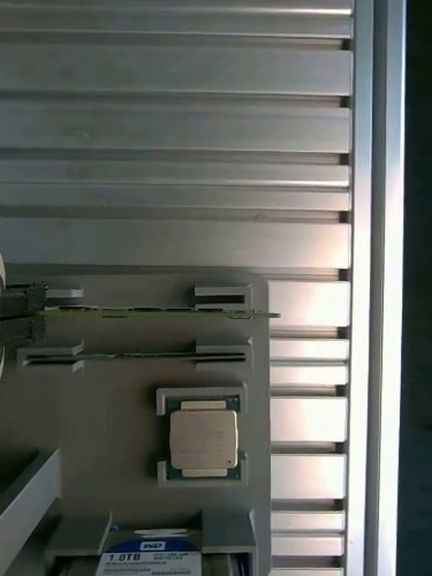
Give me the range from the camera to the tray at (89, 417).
29.8 cm.
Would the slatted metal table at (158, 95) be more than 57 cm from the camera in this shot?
No.
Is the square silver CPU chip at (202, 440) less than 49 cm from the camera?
Yes.
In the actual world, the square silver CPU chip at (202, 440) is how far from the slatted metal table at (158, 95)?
23.2 cm.
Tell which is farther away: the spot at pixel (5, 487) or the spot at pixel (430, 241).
The spot at pixel (430, 241).
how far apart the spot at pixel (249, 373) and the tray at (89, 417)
11.1 cm.
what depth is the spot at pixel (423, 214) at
117.4 cm.
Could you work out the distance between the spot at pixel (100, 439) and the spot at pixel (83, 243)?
13.2 cm.
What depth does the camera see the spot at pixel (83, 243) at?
30.3 cm.
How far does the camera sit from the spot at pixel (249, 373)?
30.4 cm.
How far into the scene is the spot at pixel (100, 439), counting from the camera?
29.9 cm.
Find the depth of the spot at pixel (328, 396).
31.6 cm.
